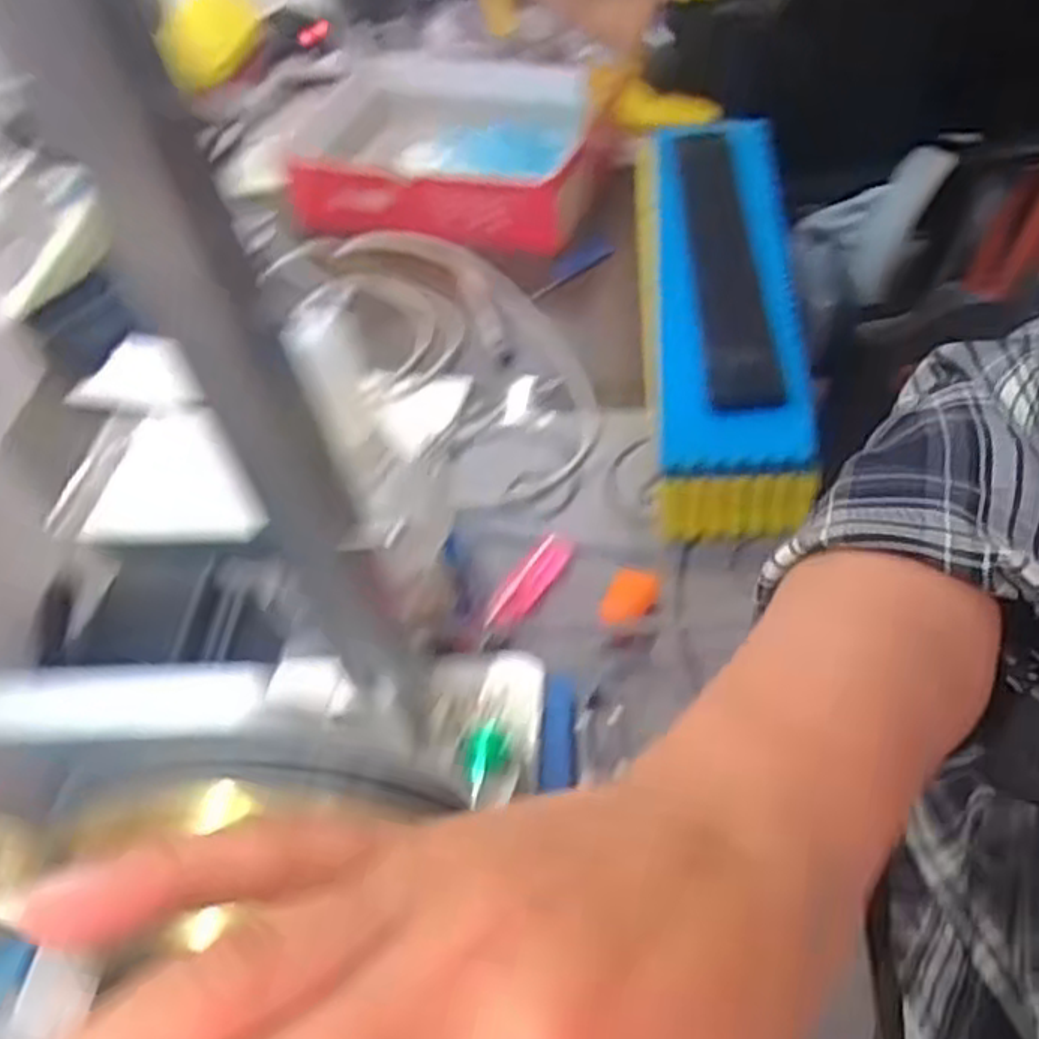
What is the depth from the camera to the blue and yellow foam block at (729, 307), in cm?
62.8
